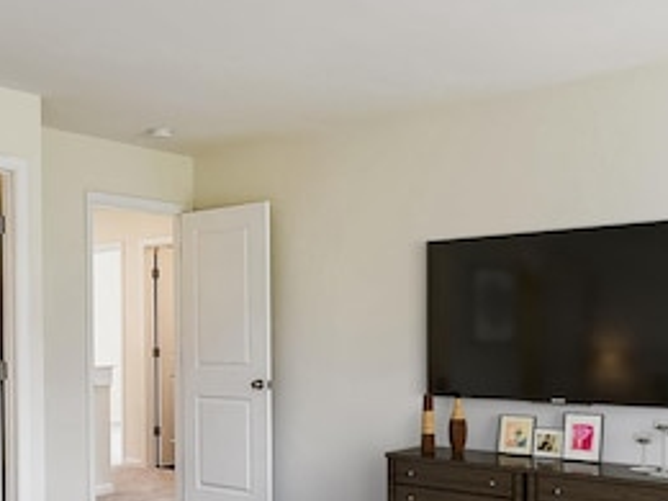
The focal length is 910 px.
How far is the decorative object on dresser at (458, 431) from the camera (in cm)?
458.6
